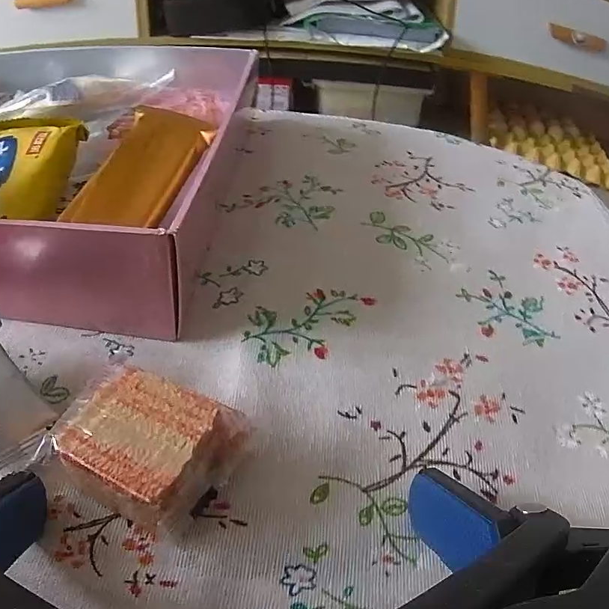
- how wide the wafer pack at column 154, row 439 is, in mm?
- Around 43 millimeters, I'd say.
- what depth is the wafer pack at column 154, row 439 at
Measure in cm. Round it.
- It's 14 centimeters away.
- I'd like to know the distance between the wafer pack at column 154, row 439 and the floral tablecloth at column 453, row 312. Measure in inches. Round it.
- Approximately 5 inches.
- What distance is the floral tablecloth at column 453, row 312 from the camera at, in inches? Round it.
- Estimated at 8 inches.
